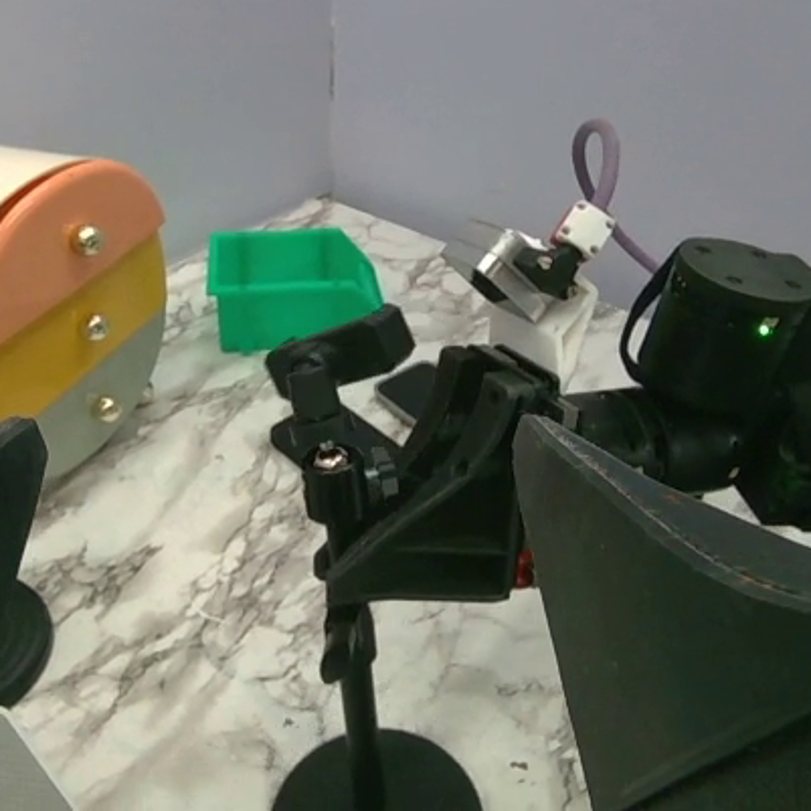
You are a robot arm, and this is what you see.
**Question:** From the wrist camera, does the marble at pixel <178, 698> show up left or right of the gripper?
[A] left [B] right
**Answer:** A

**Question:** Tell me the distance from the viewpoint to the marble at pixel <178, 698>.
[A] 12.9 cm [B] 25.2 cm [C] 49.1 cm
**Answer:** C

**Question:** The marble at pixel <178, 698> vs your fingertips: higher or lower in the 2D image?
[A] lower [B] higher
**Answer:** A

